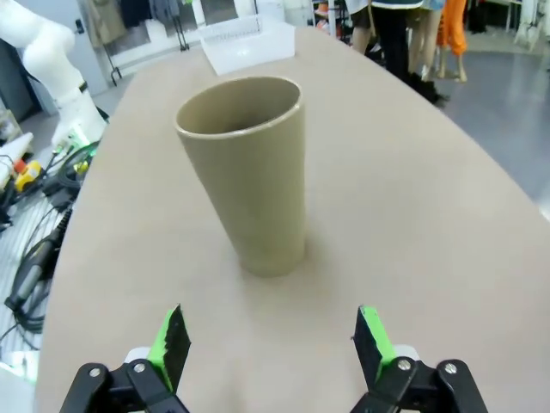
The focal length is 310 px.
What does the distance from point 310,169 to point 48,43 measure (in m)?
0.747

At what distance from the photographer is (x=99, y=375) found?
0.077 metres

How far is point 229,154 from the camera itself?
0.180 meters

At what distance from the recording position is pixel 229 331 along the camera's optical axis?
0.249 meters

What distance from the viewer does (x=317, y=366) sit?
0.220m

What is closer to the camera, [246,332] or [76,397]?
[76,397]

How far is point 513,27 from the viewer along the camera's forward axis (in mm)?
3405

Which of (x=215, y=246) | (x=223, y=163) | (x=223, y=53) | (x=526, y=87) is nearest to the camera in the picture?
(x=223, y=163)

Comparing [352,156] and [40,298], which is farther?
[40,298]

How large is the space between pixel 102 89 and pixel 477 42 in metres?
4.837

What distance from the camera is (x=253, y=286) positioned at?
0.911 ft

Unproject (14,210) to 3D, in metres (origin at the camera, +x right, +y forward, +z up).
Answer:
(-0.766, 0.679, 0.022)

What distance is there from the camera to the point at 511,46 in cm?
304.2

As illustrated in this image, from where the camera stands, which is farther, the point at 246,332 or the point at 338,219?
the point at 338,219

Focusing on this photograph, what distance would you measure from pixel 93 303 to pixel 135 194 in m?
0.166

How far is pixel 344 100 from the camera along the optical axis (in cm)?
49.4

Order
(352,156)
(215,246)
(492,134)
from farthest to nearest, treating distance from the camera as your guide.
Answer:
(492,134) → (352,156) → (215,246)

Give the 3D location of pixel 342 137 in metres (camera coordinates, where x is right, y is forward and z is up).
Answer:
(0.091, 0.417, 0.112)

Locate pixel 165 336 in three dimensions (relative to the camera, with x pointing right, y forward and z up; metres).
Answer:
(-0.041, 0.104, -0.044)

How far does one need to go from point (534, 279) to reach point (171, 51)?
13.268 ft

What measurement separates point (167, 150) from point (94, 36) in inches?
139.39

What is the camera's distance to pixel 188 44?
3269 millimetres

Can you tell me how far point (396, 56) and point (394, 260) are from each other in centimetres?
195.8
